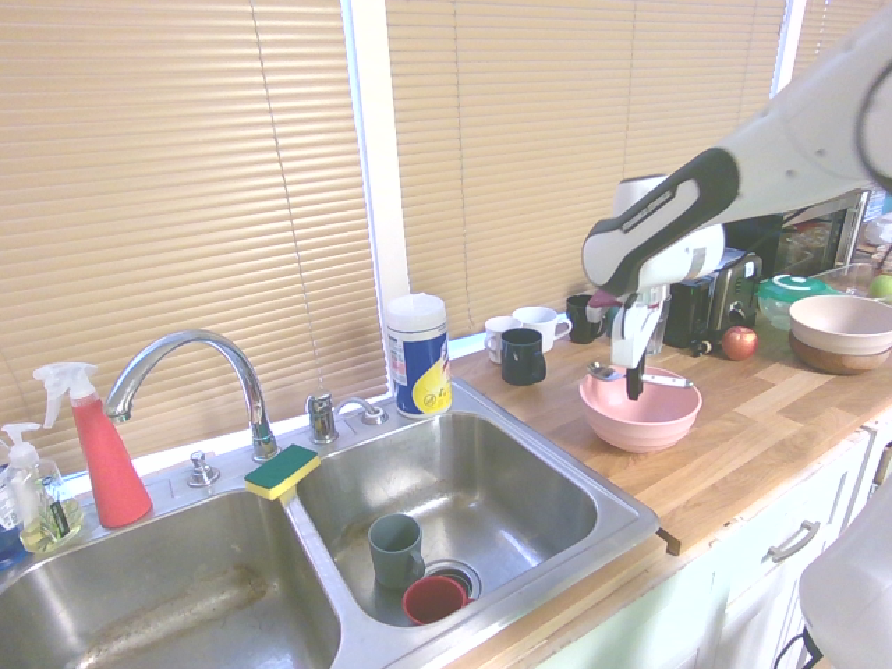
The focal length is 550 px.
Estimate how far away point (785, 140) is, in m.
0.467
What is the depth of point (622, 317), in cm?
75.3
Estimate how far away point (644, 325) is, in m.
0.813
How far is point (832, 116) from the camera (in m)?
0.426
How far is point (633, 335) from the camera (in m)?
0.762
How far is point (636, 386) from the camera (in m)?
0.884
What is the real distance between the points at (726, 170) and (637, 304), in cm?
31.6
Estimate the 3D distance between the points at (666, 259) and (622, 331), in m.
0.132
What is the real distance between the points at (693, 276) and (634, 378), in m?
0.228
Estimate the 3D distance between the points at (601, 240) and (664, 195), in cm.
10.9
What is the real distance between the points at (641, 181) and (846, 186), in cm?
28.8
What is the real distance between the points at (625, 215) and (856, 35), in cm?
25.6
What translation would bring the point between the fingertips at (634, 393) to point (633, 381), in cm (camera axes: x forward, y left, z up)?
-2.2, 1.0, 2.2
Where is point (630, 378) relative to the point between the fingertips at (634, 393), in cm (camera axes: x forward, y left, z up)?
-2.2, 1.4, 2.7
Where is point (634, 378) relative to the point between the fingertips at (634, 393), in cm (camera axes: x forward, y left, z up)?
-2.6, 0.9, 2.7
